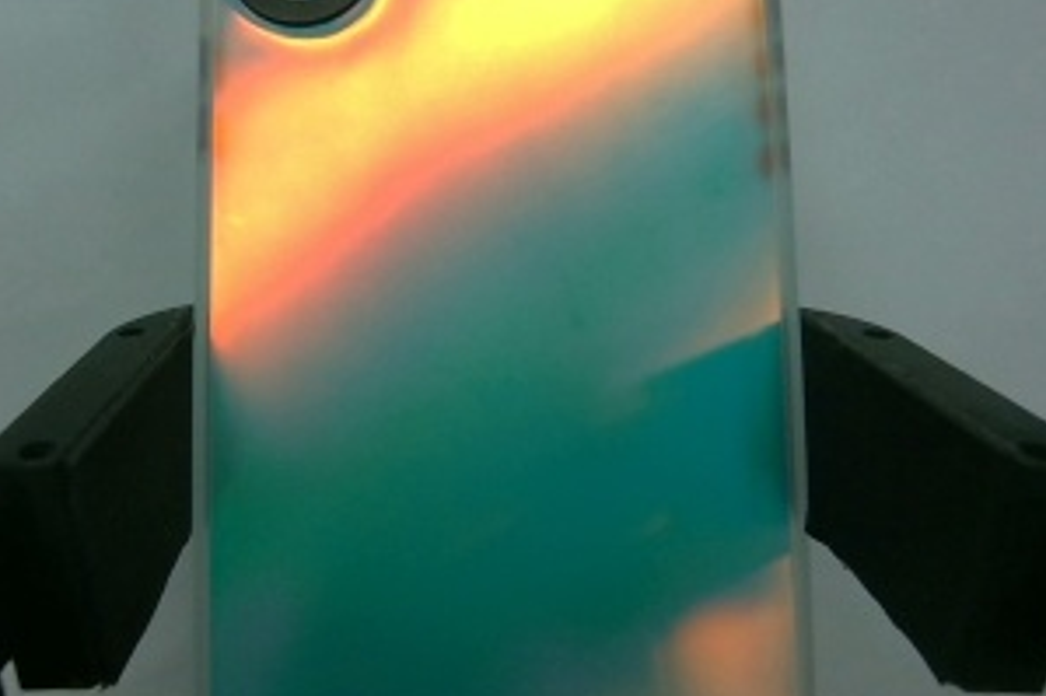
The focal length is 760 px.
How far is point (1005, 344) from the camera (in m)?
0.128
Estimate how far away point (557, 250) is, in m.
0.080
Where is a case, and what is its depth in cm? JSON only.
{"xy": [495, 316], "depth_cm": 7.9}
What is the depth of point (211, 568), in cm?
7.8
